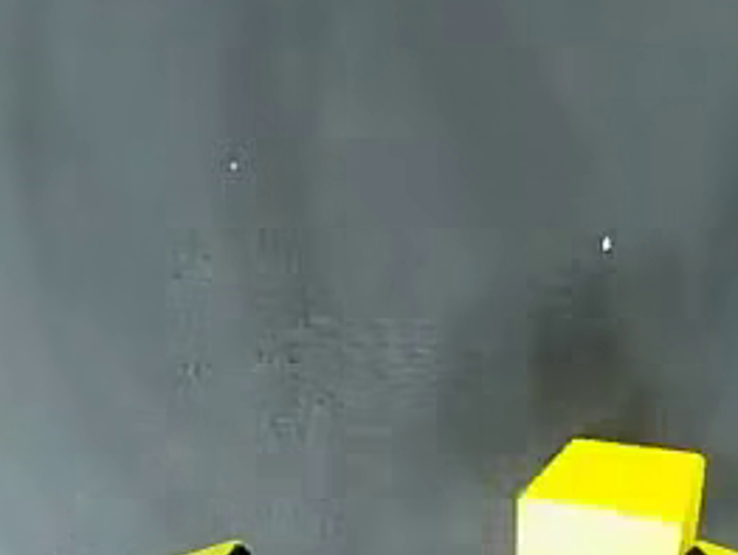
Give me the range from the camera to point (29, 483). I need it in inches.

The depth is 5.9 inches.

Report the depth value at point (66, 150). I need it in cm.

Looks like 13.6 centimeters.

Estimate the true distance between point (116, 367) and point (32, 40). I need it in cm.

I get 9.3 centimeters.

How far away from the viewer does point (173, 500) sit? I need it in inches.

That's 5.5 inches.

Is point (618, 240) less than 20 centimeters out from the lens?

yep

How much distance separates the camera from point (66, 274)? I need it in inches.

It's about 5.5 inches away.

